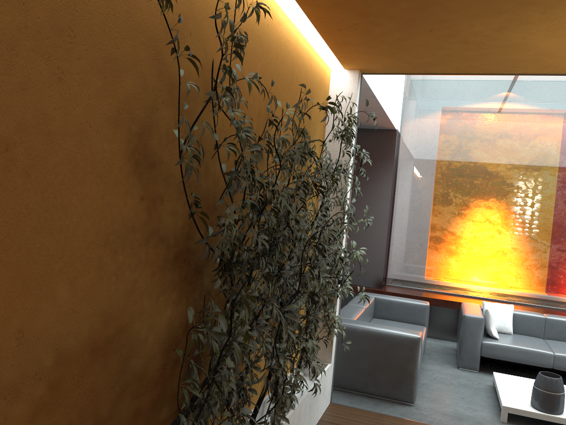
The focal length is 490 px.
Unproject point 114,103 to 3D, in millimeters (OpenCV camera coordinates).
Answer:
(-575, -371, 1674)

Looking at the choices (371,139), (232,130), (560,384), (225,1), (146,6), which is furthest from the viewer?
(371,139)

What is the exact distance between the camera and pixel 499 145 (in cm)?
729

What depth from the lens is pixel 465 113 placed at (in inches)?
293

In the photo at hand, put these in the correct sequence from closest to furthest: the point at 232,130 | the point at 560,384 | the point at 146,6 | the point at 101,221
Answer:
the point at 101,221 → the point at 146,6 → the point at 232,130 → the point at 560,384

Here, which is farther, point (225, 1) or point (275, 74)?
point (275, 74)

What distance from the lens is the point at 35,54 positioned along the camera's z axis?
1.34m

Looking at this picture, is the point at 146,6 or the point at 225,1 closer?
the point at 146,6

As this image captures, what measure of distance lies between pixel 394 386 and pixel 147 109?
3755 mm

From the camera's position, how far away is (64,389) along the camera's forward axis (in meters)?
1.57

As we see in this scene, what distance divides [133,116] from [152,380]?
1094mm

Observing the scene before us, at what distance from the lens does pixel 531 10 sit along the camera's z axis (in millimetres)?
2767

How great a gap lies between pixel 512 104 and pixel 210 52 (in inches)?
247

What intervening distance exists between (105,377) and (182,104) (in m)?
1.12

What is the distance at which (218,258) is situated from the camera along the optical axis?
210cm

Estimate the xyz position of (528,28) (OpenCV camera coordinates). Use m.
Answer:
(1.52, -1.14, 3.03)

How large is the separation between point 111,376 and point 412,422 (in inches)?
126

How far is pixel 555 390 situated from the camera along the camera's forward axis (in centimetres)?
430

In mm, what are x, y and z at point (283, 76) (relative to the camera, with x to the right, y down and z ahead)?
(5, -893, 3227)

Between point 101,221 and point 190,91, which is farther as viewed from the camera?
point 190,91

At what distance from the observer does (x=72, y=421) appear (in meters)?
1.62

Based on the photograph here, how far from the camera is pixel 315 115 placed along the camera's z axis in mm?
4034

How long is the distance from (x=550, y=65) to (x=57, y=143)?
11.9 feet
